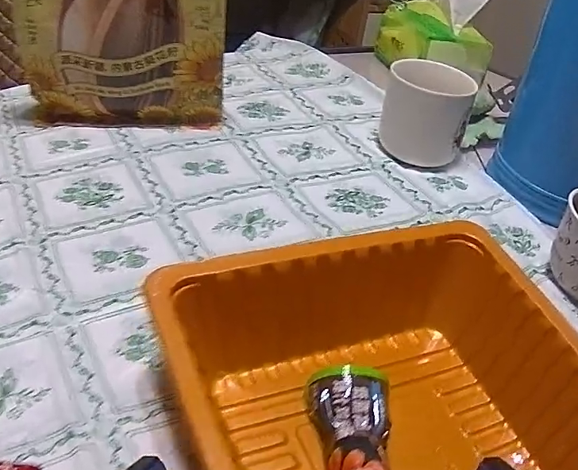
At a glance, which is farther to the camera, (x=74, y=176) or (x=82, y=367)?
(x=74, y=176)

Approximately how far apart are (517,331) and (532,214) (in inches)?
8.75

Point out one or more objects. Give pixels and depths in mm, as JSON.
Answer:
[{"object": "orange tray", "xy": [260, 263], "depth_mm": 311}]

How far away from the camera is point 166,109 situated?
547 millimetres

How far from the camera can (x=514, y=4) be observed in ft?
4.080

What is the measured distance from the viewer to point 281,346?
1.101ft

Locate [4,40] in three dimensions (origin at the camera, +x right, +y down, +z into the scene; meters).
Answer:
(-0.572, -0.408, 1.059)

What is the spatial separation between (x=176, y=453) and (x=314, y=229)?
8.53 inches

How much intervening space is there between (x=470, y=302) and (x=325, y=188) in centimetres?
18.3

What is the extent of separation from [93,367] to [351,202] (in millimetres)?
257

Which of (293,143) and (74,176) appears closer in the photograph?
(74,176)

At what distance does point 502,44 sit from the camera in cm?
130.2

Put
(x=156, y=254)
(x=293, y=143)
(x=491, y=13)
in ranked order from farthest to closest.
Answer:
(x=491, y=13) → (x=293, y=143) → (x=156, y=254)

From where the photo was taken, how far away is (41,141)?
20.30 inches

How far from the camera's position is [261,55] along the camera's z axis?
28.93 inches

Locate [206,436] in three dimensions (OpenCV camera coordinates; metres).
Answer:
(-0.034, 0.079, 0.224)

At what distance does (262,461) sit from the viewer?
0.938 ft

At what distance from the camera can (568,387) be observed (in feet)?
0.947
